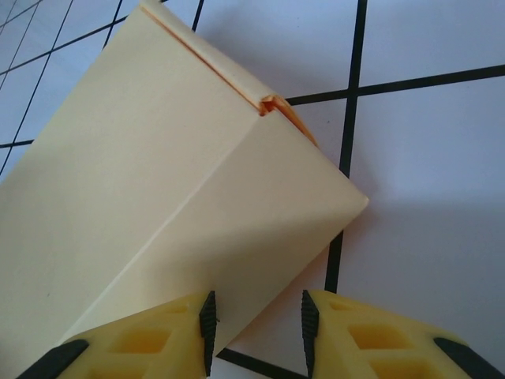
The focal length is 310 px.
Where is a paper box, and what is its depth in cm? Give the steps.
Location: (174, 181)
Endpoints: (72, 334), (265, 87)
Size in pixels = √((265 − 72)² + (334 − 87)²) = 313 px
True size ≈ 9.2 cm
Depth = focal length × true size ÷ size in pixels = 310 × 9.2 ÷ 313 = 9.1 cm
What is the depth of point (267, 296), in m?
0.101
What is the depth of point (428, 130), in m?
0.098
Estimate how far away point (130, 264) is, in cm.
8.8
